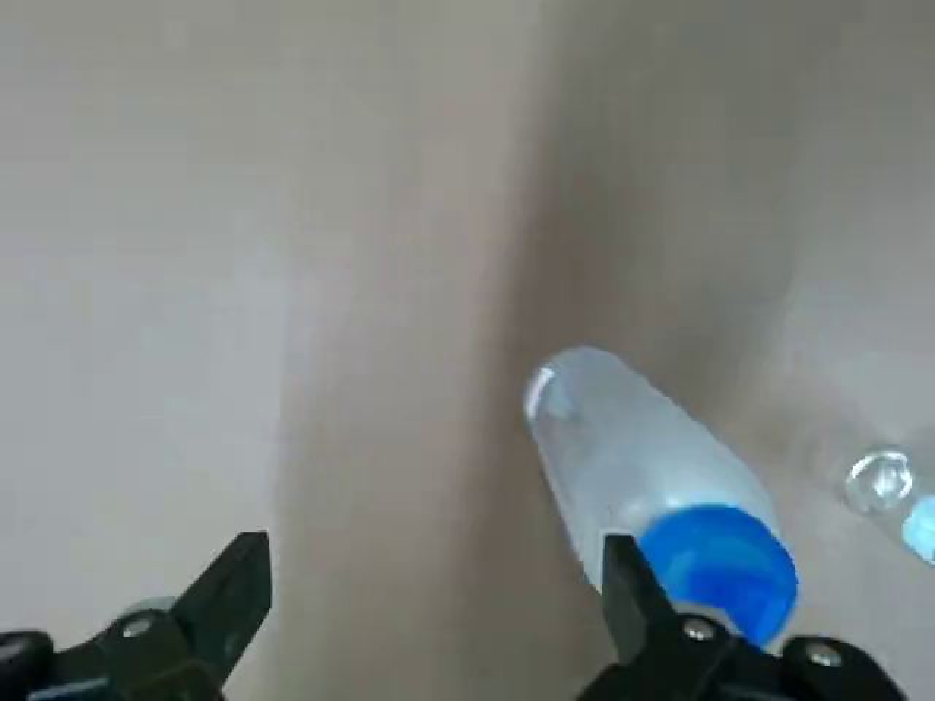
### Figure out whether the blue cap lies left or right of the hand. Format: JSON
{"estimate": "right"}

### fingertips to the blue cap, forward component along the gripper's pointing direction only, in m? Roughly is fine. Format: JSON
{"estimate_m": 0.04}

### in my own camera frame should I move up or down so I'm pointing straight at the blue cap
Format: JSON
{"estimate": "down"}

